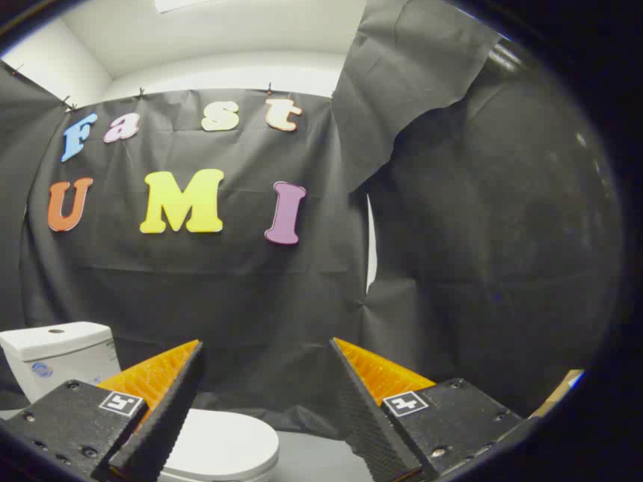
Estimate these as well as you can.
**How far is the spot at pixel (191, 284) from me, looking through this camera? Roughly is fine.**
It's 938 mm away.

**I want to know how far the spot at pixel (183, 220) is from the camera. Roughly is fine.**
Its depth is about 935 mm.

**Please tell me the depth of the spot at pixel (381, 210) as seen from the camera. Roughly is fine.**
Estimated at 939 mm.

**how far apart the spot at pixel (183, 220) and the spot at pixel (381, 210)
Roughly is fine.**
Roughly 845 mm.

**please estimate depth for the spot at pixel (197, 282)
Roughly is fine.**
Roughly 947 mm.

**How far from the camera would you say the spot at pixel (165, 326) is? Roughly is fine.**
About 882 mm from the camera.

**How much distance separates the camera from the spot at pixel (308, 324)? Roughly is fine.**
Its depth is about 1067 mm.

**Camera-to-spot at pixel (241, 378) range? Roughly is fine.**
About 970 mm.

